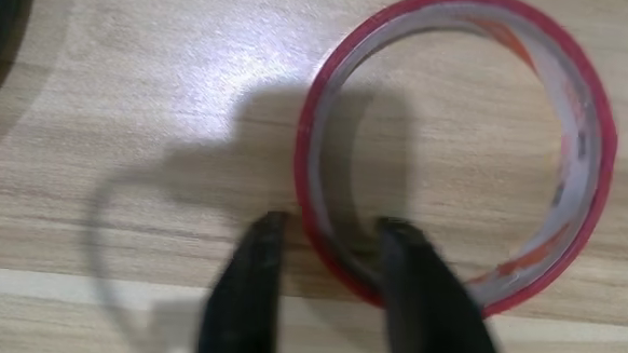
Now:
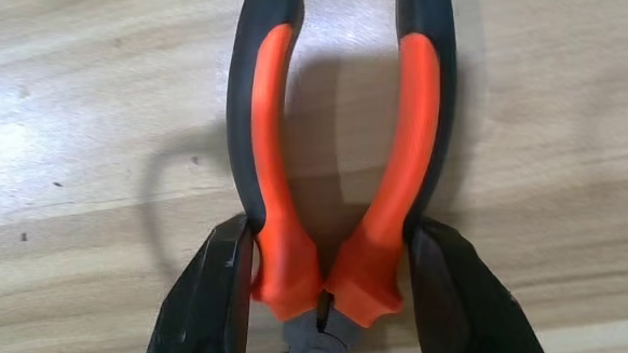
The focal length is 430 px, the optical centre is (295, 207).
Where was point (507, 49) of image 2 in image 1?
out of view
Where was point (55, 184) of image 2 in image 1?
out of view
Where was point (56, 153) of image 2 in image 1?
out of view
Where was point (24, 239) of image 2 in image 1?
out of view
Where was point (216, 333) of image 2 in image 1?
on the gripper
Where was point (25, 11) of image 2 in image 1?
out of view
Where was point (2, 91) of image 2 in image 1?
out of view
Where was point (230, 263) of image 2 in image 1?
on the gripper
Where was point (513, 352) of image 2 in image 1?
on the gripper
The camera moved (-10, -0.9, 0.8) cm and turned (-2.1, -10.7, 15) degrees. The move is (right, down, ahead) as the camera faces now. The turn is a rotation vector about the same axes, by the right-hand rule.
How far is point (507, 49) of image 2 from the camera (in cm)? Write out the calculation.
Same point in image 1: out of view, so can't triangulate
Estimated depth ≈ 11.4 cm
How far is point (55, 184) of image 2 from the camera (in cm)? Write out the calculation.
Same point in image 1: out of view, so can't triangulate
Estimated depth ≈ 13.3 cm
